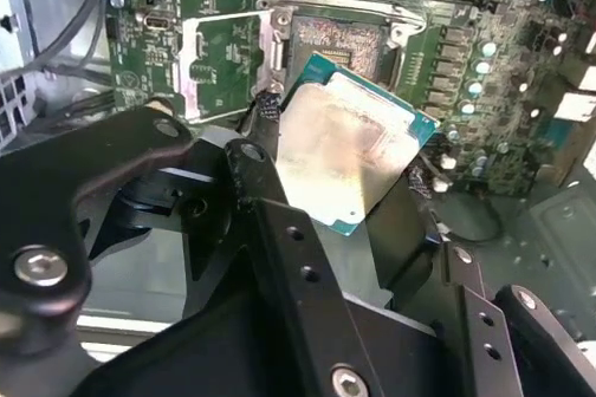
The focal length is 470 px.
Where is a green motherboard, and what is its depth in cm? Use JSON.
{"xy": [449, 4], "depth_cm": 27.6}
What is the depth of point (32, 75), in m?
0.323
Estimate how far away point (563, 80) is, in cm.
28.9
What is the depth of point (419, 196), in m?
0.140
